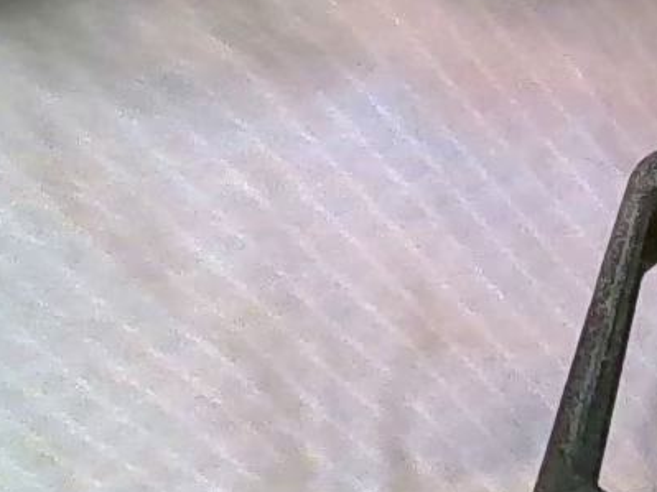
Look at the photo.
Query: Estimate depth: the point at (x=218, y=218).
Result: about 8.7 in
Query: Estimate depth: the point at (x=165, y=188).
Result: about 8.6 in
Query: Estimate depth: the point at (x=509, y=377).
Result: about 9.3 in
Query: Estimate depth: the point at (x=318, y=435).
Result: about 9.3 in
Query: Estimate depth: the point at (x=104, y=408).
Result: about 9.2 in
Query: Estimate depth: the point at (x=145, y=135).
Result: about 8.5 in
